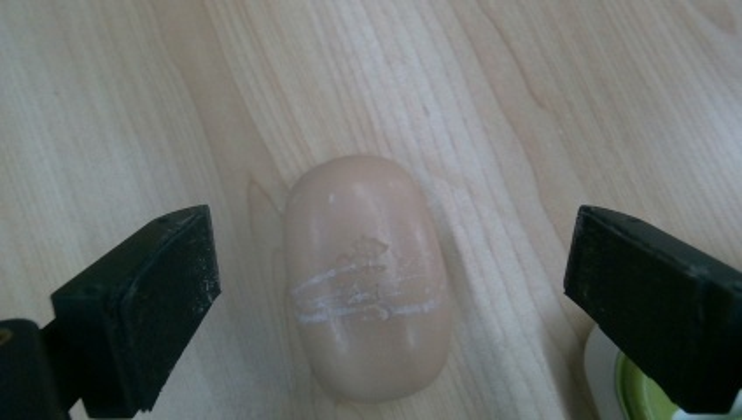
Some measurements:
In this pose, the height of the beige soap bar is 2.4 cm.
